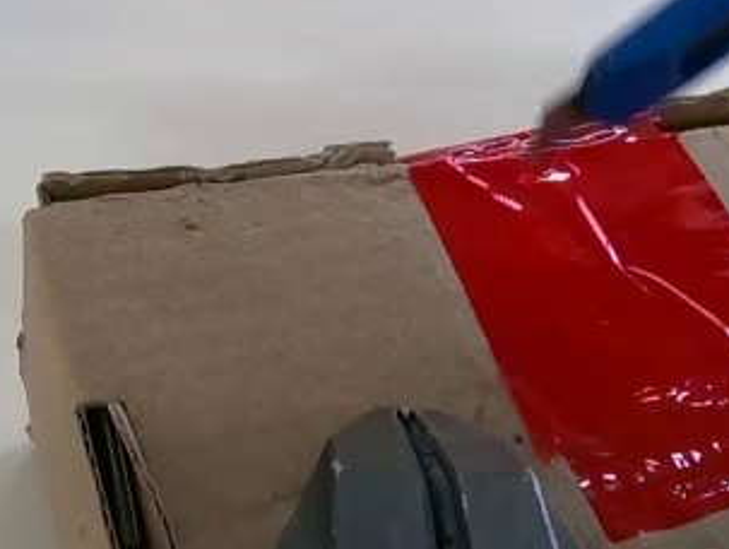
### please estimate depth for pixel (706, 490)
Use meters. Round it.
0.11 m

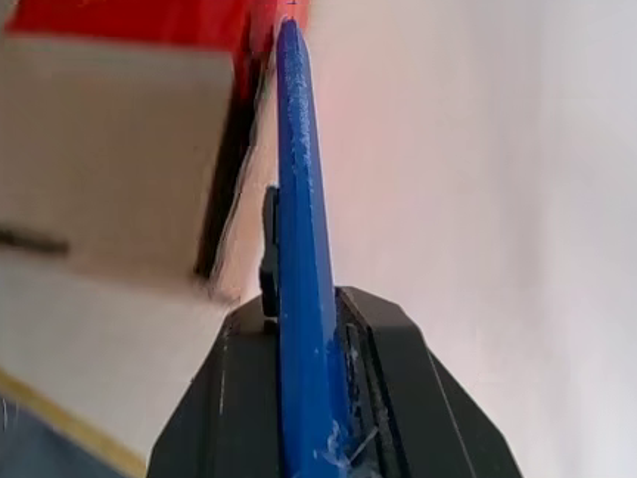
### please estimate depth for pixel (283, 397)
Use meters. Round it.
0.06 m

